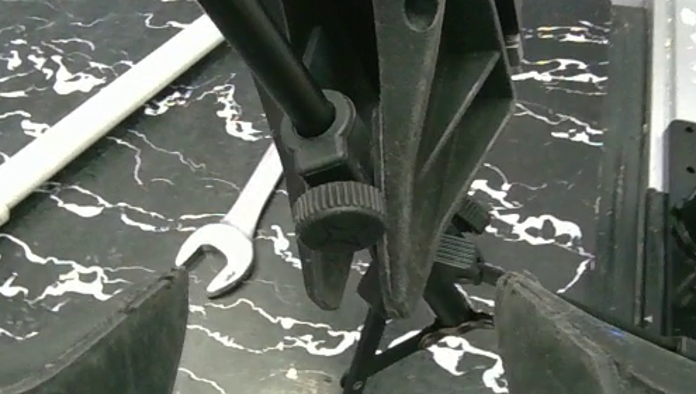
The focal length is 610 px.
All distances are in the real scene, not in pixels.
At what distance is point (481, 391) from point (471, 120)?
210 millimetres

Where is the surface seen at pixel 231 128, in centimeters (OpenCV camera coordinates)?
(-8.8, -5.1, 46.2)

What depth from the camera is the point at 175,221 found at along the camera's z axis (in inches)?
16.21

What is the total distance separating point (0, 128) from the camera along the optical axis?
1.511ft

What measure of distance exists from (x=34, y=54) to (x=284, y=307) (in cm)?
32.3

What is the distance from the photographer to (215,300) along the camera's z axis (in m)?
0.38

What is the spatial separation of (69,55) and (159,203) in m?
0.18

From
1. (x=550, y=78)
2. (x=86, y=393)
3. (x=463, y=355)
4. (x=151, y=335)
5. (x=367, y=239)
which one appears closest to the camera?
(x=86, y=393)

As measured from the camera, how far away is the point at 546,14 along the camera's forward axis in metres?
0.55

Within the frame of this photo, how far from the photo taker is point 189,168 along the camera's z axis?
439mm

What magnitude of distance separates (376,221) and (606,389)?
6.9 cm

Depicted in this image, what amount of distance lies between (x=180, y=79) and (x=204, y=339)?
8.96 inches

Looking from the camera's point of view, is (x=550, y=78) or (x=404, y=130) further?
(x=550, y=78)

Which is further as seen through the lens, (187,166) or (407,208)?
(187,166)

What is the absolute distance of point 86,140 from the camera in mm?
434

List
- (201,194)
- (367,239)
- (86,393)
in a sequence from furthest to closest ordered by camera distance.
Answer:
(201,194), (367,239), (86,393)

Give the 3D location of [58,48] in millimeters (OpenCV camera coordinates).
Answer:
(-246, -126, 516)

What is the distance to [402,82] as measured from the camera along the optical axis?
14.9 centimetres

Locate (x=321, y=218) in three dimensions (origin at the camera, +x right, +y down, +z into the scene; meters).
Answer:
(-0.006, 0.005, 0.139)

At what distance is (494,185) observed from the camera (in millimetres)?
431

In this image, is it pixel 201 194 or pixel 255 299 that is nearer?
pixel 255 299

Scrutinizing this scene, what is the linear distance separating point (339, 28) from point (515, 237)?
0.27 m

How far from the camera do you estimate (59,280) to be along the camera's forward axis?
384 mm
